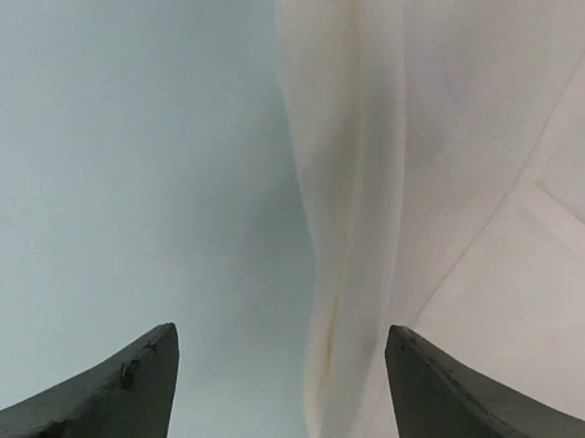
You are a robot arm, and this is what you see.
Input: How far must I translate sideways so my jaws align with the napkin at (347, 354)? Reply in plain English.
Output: 0.025 m to the right or so.
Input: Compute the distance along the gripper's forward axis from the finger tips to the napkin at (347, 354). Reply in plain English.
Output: The napkin at (347, 354): 0.020 m.
